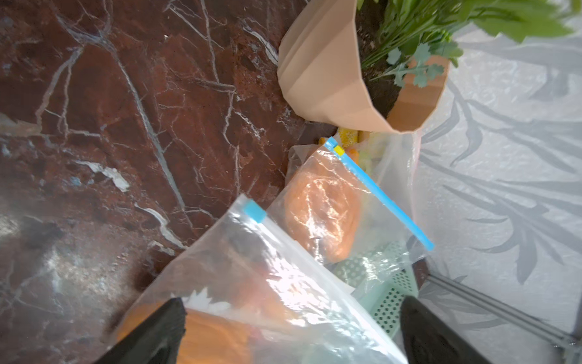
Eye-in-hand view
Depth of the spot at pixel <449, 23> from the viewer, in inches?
That's 8.0 inches.

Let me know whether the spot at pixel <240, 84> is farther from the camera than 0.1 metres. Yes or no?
Yes

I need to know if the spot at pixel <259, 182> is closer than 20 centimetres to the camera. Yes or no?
No

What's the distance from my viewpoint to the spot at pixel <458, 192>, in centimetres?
Around 56.9 centimetres.

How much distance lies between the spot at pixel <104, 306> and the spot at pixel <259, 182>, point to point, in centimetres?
About 25.7 centimetres apart.

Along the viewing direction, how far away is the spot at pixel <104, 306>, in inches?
Estimated at 10.9 inches.

